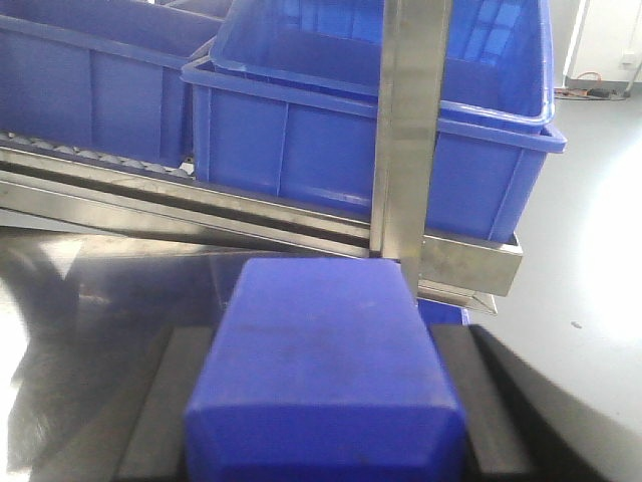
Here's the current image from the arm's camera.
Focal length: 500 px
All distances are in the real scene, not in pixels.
Q1. Distance between the spot at pixel x=596, y=461 and the spot at pixel x=196, y=363 please
A rough figure will do.
A1. ~6 centimetres.

Q2. Report the depth value at the spot at pixel x=530, y=127. A rough figure will do.
A2. ~59 centimetres.

Q3. Estimate the camera's range to the spot at pixel x=196, y=363. A rough figure will do.
A3. ~9 centimetres.

Q4. Looking at this photo, is the spot at pixel x=50, y=31 or the spot at pixel x=596, y=461 farther from where the picture was taken?
A4. The spot at pixel x=50, y=31.

Q5. Is the spot at pixel x=414, y=217 at less than 20 centimetres from the camera?
A5. No.

